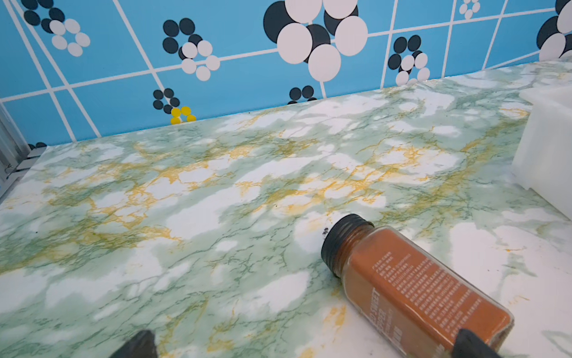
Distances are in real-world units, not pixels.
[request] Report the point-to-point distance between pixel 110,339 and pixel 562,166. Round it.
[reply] About 36 centimeters, straight-line.
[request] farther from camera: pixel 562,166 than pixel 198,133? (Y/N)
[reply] N
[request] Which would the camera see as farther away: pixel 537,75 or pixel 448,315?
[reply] My answer is pixel 537,75.
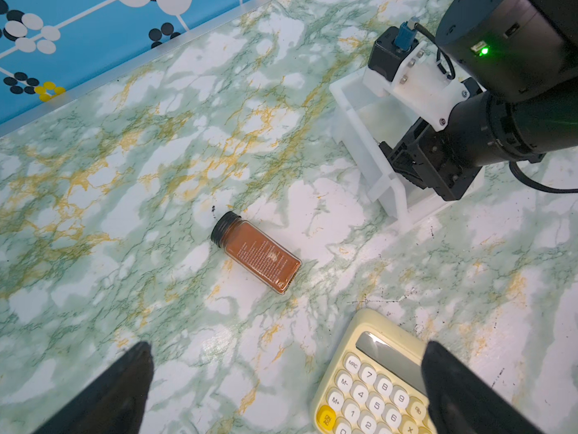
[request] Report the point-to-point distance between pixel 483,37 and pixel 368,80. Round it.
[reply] About 13 centimeters, straight-line.
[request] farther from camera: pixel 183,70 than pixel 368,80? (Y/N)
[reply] Y
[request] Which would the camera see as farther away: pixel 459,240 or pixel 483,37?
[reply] My answer is pixel 459,240.
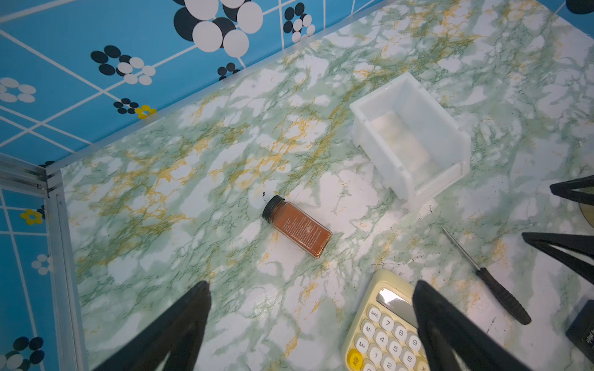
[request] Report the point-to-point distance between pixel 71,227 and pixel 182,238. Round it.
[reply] About 20 centimeters, straight-line.
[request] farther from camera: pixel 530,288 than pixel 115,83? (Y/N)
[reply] N
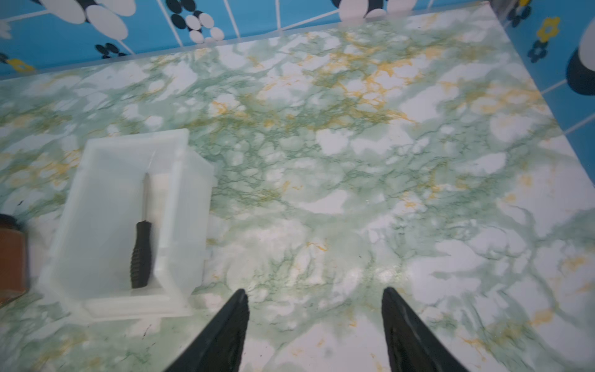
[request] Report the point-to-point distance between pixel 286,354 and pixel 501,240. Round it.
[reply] About 27 centimeters, straight-line.
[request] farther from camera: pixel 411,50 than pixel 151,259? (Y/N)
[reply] Y
